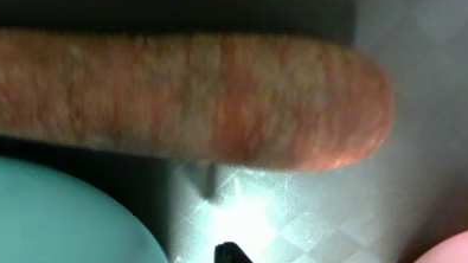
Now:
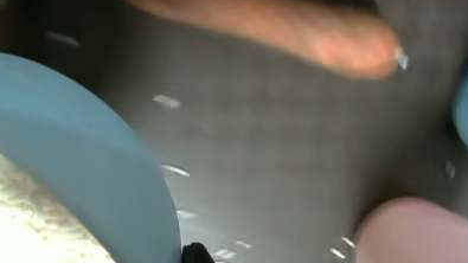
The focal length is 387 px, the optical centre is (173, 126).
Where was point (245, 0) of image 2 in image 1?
out of view
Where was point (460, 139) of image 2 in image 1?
out of view
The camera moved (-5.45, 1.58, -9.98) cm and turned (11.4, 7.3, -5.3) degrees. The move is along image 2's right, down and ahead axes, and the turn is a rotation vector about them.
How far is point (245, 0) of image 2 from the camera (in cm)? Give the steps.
In image 1: out of view, so can't triangulate
Estimated depth ~ 17.2 cm
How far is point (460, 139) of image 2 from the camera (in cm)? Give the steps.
In image 1: out of view, so can't triangulate
Estimated depth ~ 20.5 cm
